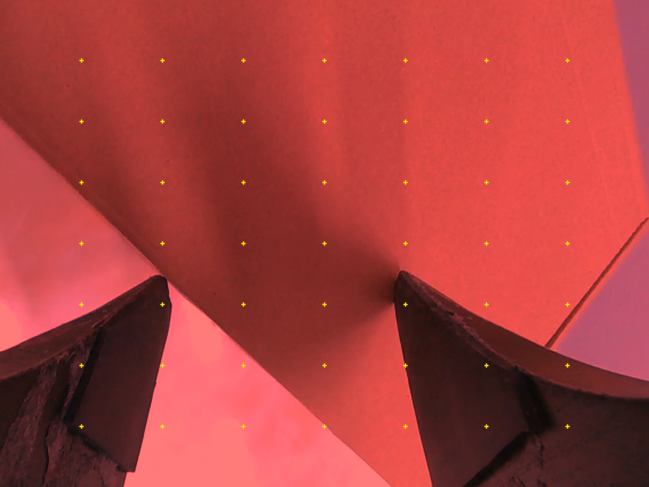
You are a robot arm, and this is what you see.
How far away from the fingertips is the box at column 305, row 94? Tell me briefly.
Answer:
Roughly 6.1 cm.
